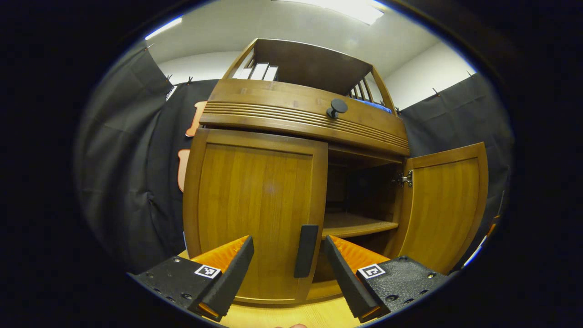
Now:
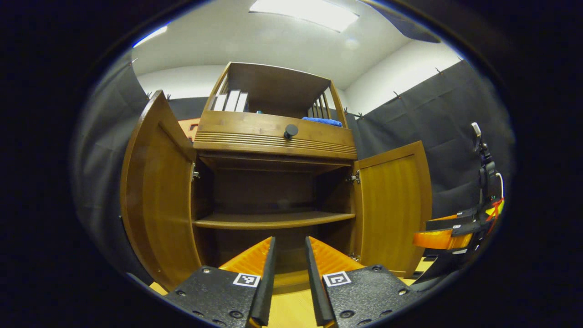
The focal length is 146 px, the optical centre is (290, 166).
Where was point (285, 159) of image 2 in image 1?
[326, 145]
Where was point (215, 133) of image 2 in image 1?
[232, 103]
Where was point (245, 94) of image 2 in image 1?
[274, 68]
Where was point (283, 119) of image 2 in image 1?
[326, 93]
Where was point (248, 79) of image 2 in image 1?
[277, 56]
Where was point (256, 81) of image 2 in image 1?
[286, 59]
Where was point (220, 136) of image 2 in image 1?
[238, 107]
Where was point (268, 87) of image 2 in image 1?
[300, 66]
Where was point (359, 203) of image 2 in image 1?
[407, 210]
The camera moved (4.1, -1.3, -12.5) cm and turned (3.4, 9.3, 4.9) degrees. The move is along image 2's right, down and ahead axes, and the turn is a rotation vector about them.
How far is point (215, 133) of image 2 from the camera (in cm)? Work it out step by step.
Same point in image 1: (232, 103)
Lens distortion: too large to triangulate
Depth by eye ≈ 37.0 cm
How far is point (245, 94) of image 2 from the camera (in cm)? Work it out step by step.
Same point in image 1: (274, 68)
Lens distortion: too large to triangulate
Depth by eye ≈ 54.1 cm
